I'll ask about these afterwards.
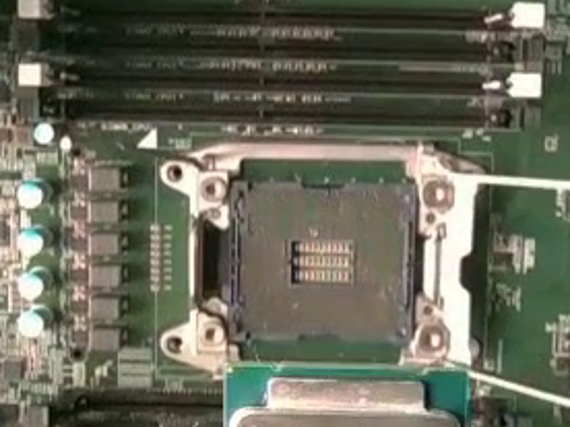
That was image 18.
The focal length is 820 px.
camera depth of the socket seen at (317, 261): 26.3 centimeters.
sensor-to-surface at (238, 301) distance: 26.4 centimeters.
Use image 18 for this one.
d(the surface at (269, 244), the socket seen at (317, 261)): 1.6 centimeters.
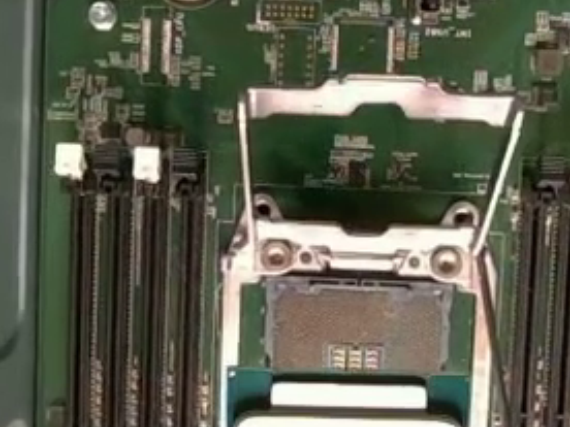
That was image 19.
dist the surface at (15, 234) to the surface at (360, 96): 10.6 centimeters.
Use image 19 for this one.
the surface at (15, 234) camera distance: 22.1 centimeters.
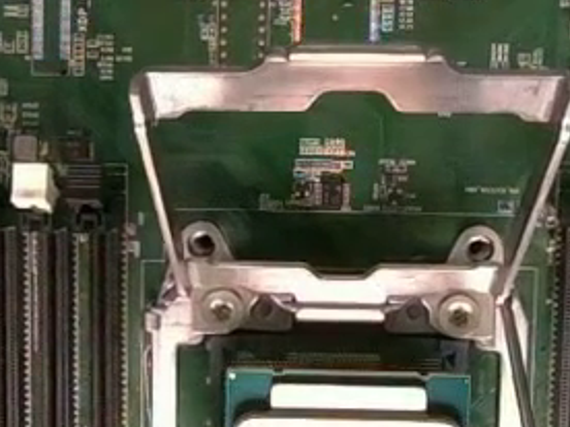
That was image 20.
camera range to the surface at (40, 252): 16.5 centimeters.
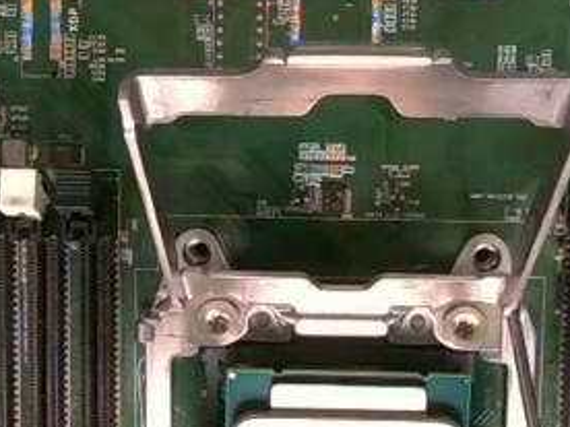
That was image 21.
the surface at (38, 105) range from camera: 16.0 centimeters.
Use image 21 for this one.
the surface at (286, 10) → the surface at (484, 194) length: 5.2 centimeters.
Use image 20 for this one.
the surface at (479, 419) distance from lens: 16.7 centimeters.
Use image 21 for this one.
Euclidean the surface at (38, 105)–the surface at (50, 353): 4.9 centimeters.
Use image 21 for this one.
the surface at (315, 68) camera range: 15.2 centimeters.
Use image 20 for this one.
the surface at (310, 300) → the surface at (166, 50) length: 5.8 centimeters.
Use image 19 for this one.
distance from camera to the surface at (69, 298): 23.0 centimeters.
